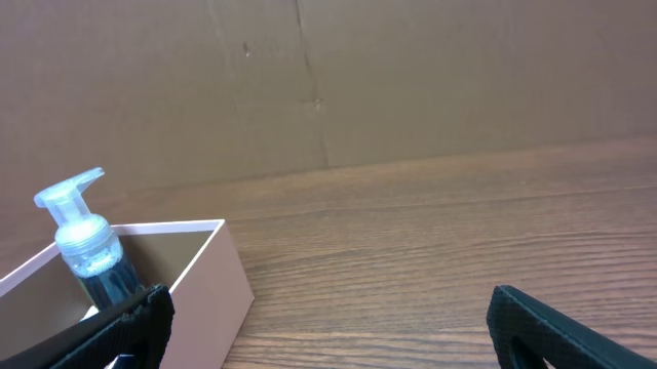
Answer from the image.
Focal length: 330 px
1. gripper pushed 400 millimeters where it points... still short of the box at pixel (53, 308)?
No.
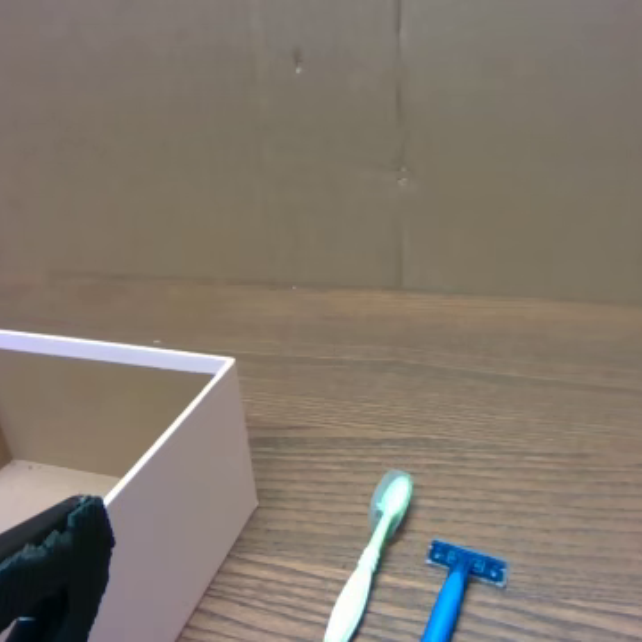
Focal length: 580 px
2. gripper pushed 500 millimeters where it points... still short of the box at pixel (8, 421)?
No.
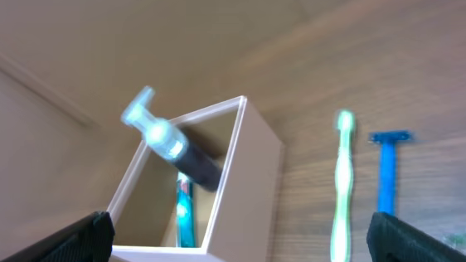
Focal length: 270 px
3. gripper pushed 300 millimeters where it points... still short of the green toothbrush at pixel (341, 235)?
No.
